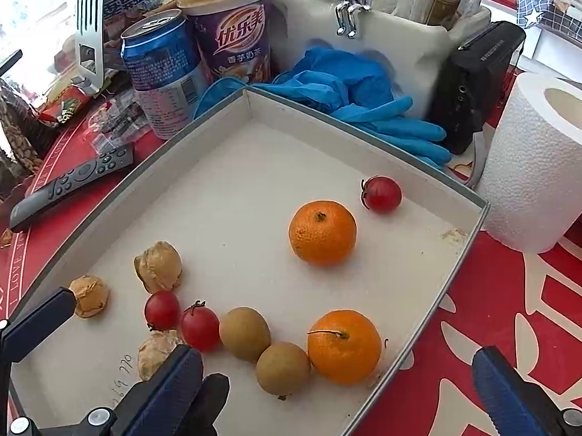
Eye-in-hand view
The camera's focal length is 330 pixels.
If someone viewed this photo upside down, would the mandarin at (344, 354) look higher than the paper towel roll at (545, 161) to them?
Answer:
yes
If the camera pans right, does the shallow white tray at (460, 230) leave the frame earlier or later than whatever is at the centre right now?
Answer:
later
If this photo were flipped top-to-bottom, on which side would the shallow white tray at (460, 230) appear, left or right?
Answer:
right
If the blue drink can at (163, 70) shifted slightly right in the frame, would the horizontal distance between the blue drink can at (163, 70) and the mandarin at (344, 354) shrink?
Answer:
yes
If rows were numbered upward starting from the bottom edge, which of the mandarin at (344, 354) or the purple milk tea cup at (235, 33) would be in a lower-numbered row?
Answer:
the mandarin
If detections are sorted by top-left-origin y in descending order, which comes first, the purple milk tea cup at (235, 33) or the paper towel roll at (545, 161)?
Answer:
the paper towel roll
